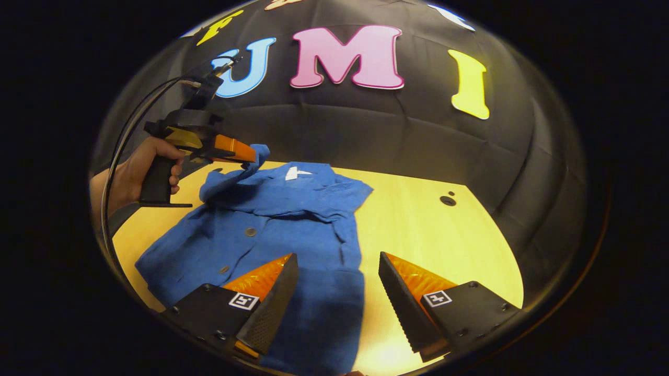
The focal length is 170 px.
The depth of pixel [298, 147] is 59.0 cm.
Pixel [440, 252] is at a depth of 25.0 cm.
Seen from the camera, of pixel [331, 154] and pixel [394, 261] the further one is pixel [331, 154].
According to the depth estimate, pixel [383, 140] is 50.0 cm from the camera.
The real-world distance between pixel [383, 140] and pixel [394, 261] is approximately 46.9 cm.
